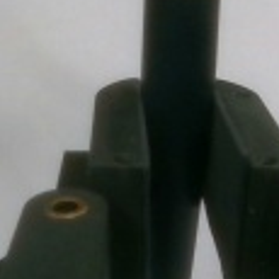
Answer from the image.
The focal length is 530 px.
foreground pick, the spot at pixel <219, 212> vs the spot at pixel <32, 10> ... spot at pixel <219, 212>
foreground pick, the spot at pixel <185, 195> vs the spot at pixel <110, 10> ... spot at pixel <185, 195>
the spot at pixel <156, 71> depth from viewpoint (centimeters) ... 8.2
line length the spot at pixel <231, 258> to the spot at pixel <185, 195> (centimeters) ... 1.8
